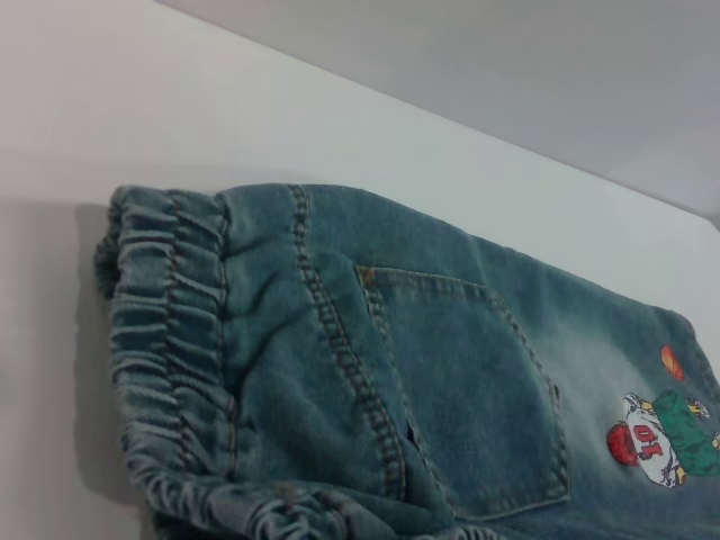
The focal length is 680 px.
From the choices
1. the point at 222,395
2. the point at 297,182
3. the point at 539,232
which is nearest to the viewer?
the point at 222,395

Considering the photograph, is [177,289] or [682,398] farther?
[682,398]

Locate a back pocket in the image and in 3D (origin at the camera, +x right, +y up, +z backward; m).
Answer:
(473, 381), at (0.060, -0.055, -0.346)

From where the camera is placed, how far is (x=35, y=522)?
0.20 meters

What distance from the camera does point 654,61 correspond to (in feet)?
1.54

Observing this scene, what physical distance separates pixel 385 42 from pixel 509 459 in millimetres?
235

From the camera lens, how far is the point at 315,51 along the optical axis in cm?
38.6

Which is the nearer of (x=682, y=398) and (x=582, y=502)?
(x=582, y=502)

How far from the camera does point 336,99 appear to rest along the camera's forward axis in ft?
1.30

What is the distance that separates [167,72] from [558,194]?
1.119 ft

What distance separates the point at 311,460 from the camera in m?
0.24

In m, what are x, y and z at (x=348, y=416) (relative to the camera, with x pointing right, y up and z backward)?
(-0.002, -0.054, -0.259)

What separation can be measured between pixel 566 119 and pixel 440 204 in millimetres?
158

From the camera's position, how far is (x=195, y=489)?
0.21 meters

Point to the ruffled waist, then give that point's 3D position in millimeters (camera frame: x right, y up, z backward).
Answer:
[169,325], at (-63, -18, -234)

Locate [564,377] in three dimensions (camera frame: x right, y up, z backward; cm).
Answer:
(12.3, -6.1, -40.6)

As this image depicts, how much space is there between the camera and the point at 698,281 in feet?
2.22

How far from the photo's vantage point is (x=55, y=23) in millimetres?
284

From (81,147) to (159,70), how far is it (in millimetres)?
65
